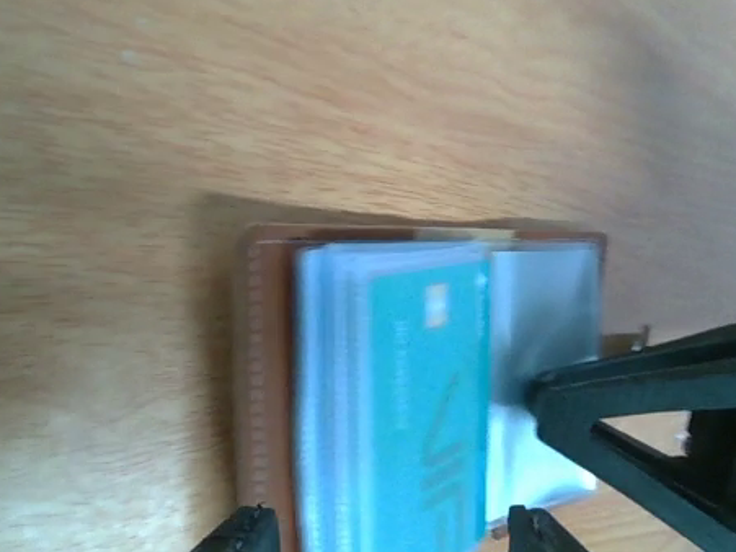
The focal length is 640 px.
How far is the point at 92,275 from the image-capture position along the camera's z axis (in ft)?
0.400

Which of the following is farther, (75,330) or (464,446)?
(464,446)

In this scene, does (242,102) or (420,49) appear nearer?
(242,102)

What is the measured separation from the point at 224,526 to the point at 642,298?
0.238 meters

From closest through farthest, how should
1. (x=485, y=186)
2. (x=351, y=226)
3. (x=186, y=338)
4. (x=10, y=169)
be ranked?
(x=10, y=169)
(x=186, y=338)
(x=351, y=226)
(x=485, y=186)

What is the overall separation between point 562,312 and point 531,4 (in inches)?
3.92

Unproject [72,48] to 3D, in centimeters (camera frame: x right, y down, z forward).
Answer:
(-5.3, -4.0, 11.7)

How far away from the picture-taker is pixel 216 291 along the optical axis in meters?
0.139

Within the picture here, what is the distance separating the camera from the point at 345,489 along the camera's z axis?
141mm

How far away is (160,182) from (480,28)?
0.110 m

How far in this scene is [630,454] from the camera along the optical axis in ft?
0.609

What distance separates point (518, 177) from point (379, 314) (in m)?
0.088

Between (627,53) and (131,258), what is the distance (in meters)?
0.208

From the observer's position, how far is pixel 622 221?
0.257m

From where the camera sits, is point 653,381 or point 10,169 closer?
point 10,169

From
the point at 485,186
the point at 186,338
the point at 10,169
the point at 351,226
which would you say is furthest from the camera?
the point at 485,186

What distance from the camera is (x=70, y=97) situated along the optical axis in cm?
11.8

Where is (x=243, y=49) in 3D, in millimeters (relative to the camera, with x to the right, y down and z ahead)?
(-26, -48, 140)

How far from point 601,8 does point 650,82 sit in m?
0.046

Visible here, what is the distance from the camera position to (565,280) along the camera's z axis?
0.213 metres

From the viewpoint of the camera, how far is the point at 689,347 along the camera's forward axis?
7.86 inches

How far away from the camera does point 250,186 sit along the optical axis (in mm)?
143

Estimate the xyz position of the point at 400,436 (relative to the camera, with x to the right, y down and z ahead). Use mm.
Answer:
(8, 39, 153)
